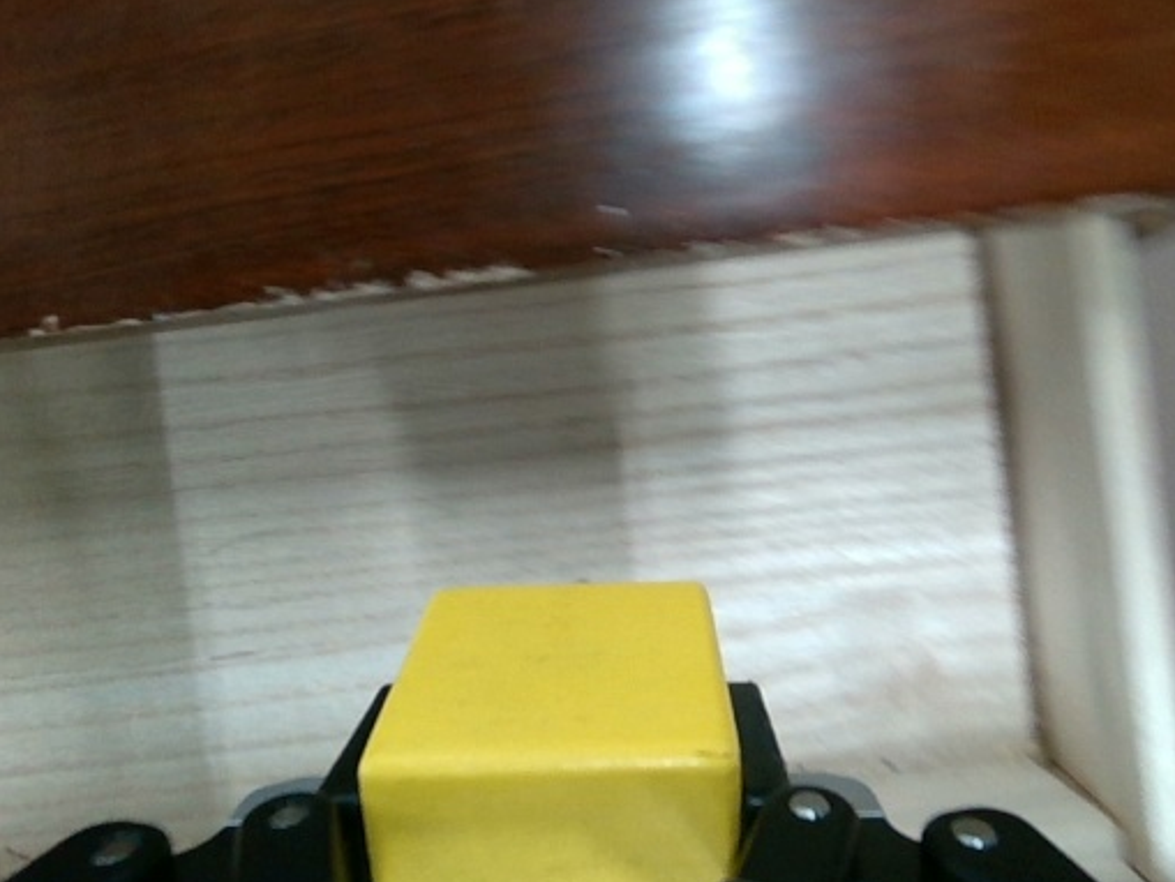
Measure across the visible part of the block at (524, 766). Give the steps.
Physical span ≈ 4.7 cm
Edge pixels: (361, 766), (739, 766)
Apparent span = 739 - 361 = 378 px
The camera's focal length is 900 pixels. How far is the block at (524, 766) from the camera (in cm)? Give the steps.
Distance = focal length * physical span / apparent span = 900 * 4.7 / 378 = 11.2 cm
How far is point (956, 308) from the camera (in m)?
0.293
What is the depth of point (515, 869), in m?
0.112
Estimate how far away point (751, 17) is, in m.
0.169
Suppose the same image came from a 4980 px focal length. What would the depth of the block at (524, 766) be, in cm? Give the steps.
Distance = focal length * physical span / apparent span = 4980 * 4.7 / 378 = 61.9 cm
